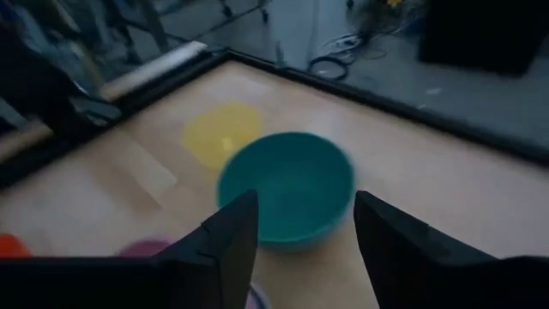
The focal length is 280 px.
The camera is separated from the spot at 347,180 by 30 cm.
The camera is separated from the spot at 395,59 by 200 cm.
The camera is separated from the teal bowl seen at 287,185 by 37 cm.
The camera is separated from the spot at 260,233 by 32 cm.
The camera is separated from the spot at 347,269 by 30 cm.
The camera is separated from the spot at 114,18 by 196 cm.
